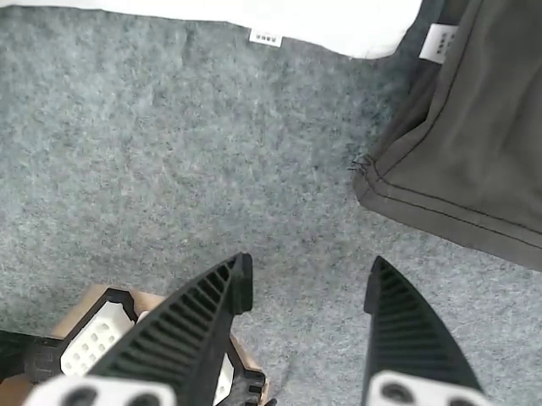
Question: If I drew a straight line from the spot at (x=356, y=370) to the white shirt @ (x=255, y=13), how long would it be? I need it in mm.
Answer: Roughly 231 millimeters.

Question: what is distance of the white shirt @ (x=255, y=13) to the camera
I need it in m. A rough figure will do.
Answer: It's 0.17 meters away.

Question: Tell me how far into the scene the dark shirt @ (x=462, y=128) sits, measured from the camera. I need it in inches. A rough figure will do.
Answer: Roughly 7 inches from the viewpoint.

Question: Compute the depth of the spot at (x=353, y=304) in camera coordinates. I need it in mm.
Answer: Roughly 242 millimeters from the viewpoint.

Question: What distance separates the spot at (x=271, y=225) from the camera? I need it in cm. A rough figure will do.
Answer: The spot at (x=271, y=225) sits about 22 centimeters away.

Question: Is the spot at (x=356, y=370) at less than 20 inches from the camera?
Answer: Yes

